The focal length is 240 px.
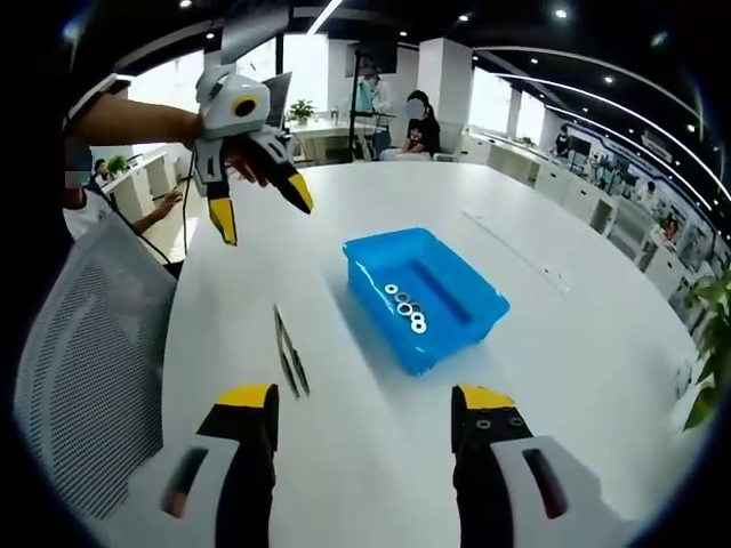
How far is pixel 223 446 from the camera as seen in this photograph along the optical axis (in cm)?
7.4

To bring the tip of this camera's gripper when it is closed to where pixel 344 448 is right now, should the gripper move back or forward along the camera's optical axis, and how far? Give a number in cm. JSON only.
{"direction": "forward", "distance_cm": 3.2}

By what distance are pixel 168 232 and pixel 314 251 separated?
2525mm

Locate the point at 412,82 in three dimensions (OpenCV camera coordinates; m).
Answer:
(0.800, -3.493, 3.197)

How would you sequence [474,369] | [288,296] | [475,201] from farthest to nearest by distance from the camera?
1. [475,201]
2. [288,296]
3. [474,369]

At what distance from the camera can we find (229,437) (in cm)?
8.2

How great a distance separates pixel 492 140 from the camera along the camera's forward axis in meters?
2.545

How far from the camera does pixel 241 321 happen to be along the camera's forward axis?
24.9cm

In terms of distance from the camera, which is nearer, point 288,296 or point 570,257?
point 288,296

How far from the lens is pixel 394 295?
0.944 feet

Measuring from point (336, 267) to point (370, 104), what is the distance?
71.64 inches

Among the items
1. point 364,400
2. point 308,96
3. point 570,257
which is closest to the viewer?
point 364,400

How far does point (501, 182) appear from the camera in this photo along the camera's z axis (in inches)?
32.01

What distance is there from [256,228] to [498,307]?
1.347ft

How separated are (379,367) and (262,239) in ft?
0.967

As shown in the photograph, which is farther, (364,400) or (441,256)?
(441,256)

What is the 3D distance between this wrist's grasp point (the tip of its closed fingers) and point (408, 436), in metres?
0.086

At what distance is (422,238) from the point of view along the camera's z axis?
32.4cm

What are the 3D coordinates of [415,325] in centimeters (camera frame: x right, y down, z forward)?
(5.1, 5.1, 25.4)

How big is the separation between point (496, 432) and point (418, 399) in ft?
0.400

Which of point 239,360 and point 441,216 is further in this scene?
point 441,216

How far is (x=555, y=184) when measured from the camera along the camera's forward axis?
177.1 cm

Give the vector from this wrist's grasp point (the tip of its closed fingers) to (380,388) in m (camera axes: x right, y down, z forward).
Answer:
(0.008, 0.038, 0.077)

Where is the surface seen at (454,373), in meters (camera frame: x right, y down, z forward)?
(0.085, 0.094, 0.214)

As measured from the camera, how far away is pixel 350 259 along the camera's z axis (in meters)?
0.272

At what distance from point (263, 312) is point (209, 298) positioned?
89 mm

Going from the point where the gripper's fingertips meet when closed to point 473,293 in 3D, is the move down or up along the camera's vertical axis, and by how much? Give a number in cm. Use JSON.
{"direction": "up", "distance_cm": 4.4}
